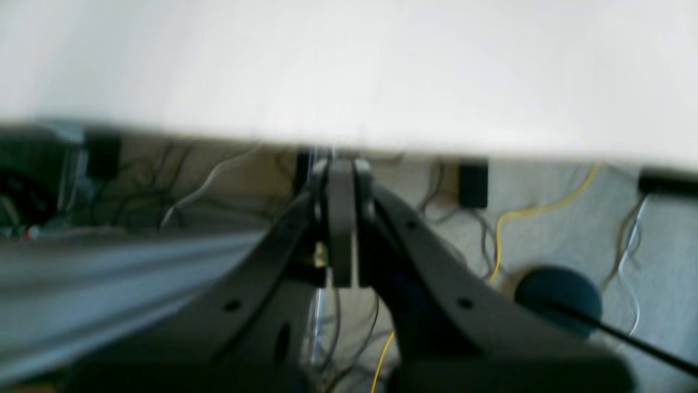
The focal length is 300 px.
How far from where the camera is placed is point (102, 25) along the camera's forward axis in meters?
0.19

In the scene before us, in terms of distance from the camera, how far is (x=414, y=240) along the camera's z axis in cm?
7.7

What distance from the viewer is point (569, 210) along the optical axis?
0.92 m

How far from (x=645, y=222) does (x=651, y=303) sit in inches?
9.59

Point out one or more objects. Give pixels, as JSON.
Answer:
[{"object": "yellow cable", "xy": [540, 210]}]

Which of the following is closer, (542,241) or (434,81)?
(434,81)

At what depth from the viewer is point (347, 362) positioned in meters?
0.90

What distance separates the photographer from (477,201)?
915 millimetres

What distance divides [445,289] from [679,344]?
1.35 metres

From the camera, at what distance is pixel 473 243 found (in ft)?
3.01

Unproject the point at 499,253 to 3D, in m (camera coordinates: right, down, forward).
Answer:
(0.459, 0.173, 0.913)

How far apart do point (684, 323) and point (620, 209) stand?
0.39m

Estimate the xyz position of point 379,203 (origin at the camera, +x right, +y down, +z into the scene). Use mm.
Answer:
(9, 2, 94)

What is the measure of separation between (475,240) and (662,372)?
0.70 m

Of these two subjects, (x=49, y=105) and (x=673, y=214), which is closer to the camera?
(x=49, y=105)

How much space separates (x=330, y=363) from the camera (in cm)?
89.6

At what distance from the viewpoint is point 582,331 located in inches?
32.39

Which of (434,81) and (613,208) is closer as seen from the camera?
(434,81)
